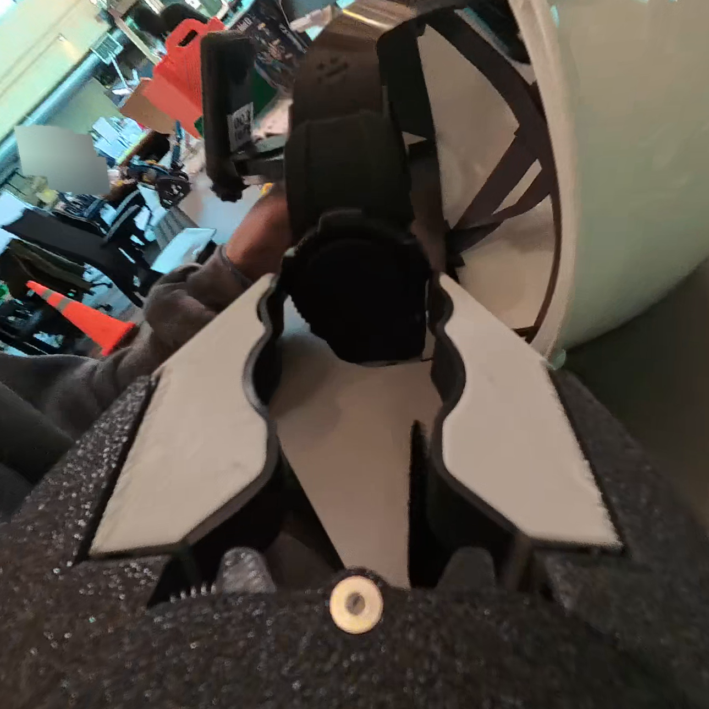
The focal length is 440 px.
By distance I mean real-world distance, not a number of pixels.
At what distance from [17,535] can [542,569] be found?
2.89 inches

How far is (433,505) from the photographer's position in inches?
3.12

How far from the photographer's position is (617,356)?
0.765 ft

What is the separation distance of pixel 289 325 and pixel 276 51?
100.8cm

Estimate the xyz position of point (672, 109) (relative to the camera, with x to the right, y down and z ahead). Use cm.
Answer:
(9.3, -7.3, 12.3)

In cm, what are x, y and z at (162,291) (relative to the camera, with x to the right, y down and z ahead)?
(-16.6, -5.8, 38.4)

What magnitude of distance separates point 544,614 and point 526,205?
26.0 centimetres

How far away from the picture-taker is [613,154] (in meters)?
0.118

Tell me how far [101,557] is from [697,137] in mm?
182

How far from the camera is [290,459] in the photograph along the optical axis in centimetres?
35.5

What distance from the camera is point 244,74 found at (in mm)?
329

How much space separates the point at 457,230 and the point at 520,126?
0.084 meters

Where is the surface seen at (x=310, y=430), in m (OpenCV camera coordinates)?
(-0.035, 0.057, 0.361)

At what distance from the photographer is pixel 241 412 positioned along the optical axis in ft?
0.276

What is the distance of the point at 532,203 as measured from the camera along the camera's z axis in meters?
0.262

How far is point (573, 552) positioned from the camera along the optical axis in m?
0.063

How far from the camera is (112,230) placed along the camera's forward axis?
218.9 cm

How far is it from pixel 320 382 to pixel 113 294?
182.15 inches
